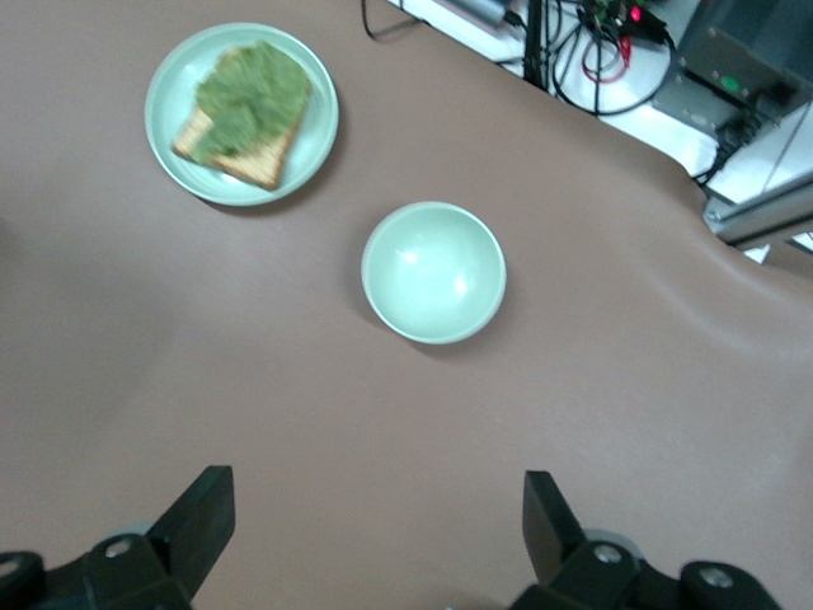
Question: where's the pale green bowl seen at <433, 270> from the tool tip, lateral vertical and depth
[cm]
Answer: Right: 3.4 cm; up: 7.3 cm; forward: 35.8 cm.

